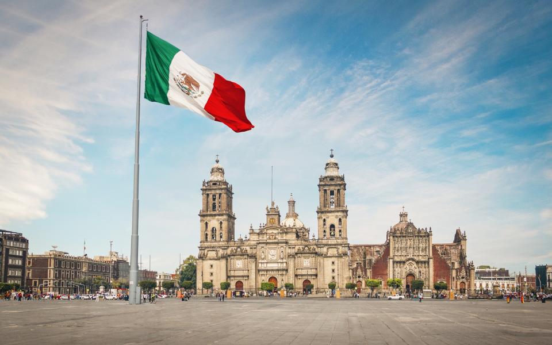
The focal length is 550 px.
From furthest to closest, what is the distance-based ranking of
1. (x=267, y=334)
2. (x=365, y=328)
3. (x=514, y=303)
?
(x=514, y=303) > (x=365, y=328) > (x=267, y=334)

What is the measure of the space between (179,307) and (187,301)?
1179 inches

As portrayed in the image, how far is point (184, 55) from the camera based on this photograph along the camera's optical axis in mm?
20781

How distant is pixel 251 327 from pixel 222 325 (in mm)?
1483

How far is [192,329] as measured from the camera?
23141 millimetres

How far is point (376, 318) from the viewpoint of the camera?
34906mm

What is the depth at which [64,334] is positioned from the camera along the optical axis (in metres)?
19.4

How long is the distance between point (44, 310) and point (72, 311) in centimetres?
372

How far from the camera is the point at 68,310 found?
3192 centimetres

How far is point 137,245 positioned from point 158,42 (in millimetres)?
7542

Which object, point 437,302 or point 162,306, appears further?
point 437,302

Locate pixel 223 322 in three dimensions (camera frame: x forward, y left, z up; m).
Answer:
(28.70, 2.73, -7.76)

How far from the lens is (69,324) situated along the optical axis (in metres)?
22.5

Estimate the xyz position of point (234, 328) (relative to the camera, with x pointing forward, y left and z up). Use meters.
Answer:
(25.00, 1.88, -7.04)

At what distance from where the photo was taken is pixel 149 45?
2073cm

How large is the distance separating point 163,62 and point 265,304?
130 feet

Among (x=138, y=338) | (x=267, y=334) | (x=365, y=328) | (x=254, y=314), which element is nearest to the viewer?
(x=138, y=338)

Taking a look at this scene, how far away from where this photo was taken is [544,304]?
63781 millimetres

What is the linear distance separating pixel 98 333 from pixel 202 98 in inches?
359

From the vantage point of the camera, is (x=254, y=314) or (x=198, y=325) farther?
(x=254, y=314)

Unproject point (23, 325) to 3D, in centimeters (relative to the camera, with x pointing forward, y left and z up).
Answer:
(2234, 1019, -618)

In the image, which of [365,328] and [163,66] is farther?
[365,328]

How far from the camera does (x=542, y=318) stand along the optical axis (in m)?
35.3
